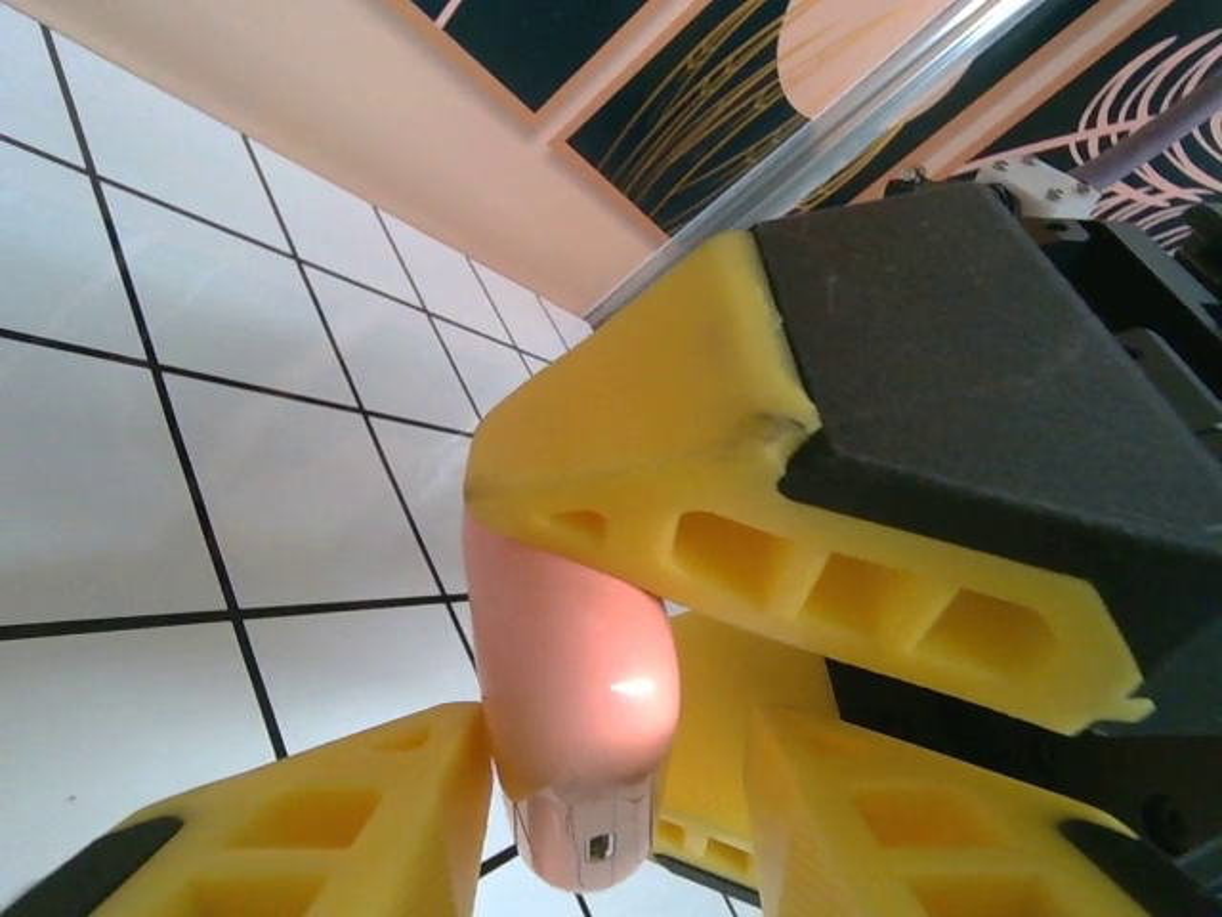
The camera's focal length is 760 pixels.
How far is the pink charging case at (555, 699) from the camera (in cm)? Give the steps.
Actual span ≈ 2.1 cm
Endpoints: (483, 708), (679, 686)
Span in the image = √((679 - 483)² + (708 - 686)²) = 197 px
Distance from the camera = focal length × actual span / span in the image = 760 × 2.1 / 197 = 8.1 cm
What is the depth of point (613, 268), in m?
0.771
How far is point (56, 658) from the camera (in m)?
0.185
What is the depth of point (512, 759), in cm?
8.1
